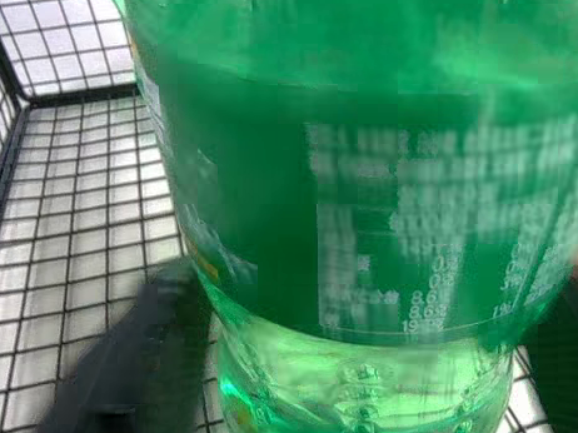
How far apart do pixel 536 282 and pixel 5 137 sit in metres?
0.27

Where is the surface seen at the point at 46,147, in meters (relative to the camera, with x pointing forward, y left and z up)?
(0.256, 0.122, 0.035)

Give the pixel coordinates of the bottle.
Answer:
[355,175]

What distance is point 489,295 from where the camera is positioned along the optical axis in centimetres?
6.0

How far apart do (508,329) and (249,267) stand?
0.04 metres

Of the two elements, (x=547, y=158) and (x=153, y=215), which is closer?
(x=547, y=158)

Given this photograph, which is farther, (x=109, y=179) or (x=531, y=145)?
(x=109, y=179)

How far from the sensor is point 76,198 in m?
0.23

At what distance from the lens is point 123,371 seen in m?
0.06

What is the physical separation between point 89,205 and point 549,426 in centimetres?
19.8

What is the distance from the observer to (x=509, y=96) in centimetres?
4.6

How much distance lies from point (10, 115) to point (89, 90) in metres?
0.04

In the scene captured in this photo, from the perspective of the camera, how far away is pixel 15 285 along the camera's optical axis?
0.19 m

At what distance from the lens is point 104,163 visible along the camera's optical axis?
0.798 feet

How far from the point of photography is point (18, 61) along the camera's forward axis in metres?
0.30

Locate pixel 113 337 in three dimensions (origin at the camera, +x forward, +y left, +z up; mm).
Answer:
(69, 24, -17)

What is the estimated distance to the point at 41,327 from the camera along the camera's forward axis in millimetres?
177
